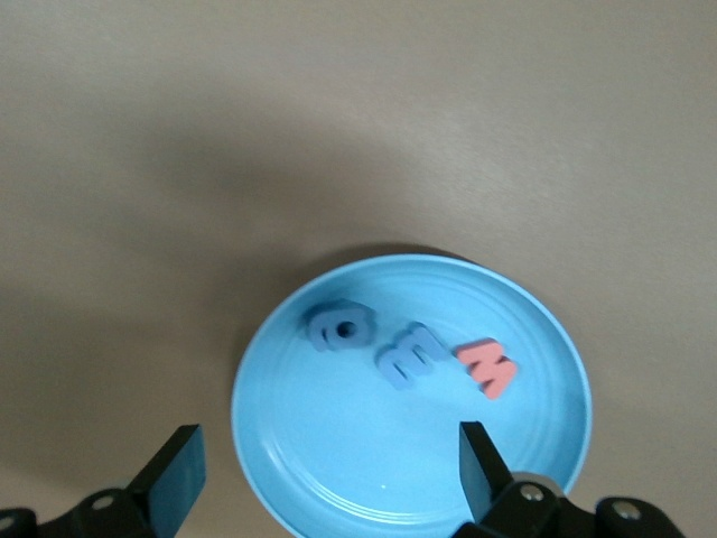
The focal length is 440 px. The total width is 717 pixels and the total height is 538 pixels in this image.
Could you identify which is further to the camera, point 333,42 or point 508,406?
point 508,406

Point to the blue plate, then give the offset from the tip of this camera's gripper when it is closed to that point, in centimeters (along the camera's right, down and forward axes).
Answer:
[337, 470], offset (-0.4, 6.3, 10.3)

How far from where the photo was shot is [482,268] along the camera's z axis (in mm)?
215

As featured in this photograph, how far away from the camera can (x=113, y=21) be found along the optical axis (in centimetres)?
21.8

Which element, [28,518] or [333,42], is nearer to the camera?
[28,518]

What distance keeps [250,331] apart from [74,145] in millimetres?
139

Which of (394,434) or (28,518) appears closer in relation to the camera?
(28,518)

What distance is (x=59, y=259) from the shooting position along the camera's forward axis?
247mm

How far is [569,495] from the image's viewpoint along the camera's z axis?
27.2 cm

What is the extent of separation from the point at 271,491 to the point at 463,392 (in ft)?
0.42

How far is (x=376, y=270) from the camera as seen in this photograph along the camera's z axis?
224mm

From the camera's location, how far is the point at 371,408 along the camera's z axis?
258mm

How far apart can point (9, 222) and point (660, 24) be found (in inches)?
14.14

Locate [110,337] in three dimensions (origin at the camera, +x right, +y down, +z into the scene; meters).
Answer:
(-0.150, 0.040, 0.257)

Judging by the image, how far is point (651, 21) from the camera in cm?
21.0

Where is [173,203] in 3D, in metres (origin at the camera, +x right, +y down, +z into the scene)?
(-0.104, -0.037, 0.238)

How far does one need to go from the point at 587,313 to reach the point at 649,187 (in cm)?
7.4

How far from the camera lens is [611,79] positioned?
0.22m
